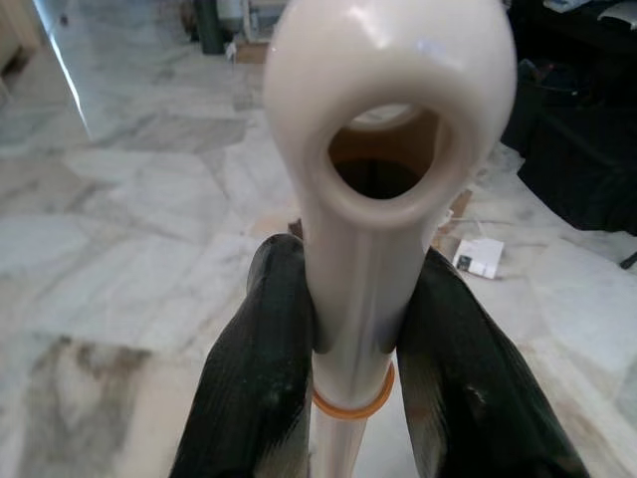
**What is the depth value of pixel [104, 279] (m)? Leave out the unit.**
1.033

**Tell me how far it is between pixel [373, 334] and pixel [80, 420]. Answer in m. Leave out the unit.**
0.921

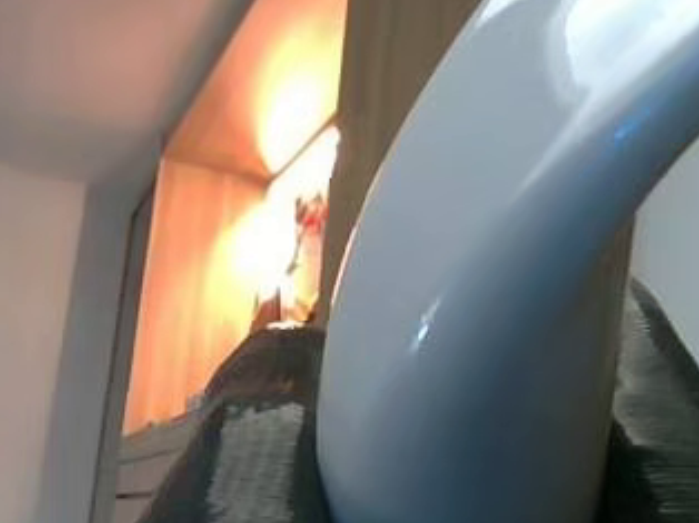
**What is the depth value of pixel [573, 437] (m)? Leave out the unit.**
0.060

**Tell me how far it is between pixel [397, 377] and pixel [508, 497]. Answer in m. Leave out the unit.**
0.011

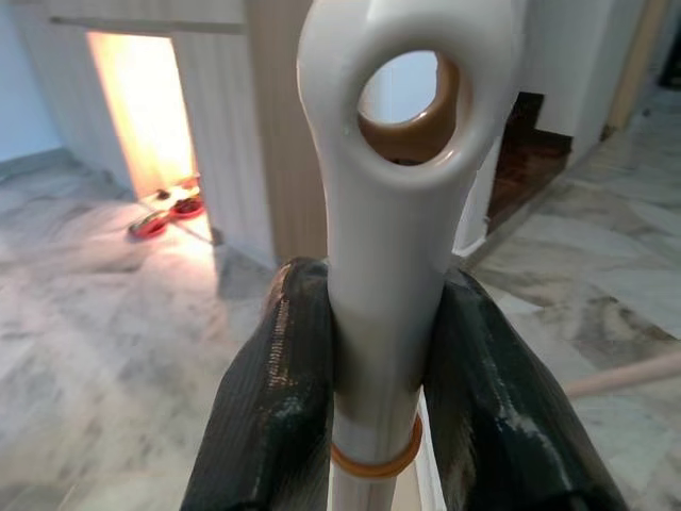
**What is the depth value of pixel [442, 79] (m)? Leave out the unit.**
0.061

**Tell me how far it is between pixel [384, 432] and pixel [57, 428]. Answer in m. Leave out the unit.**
1.167

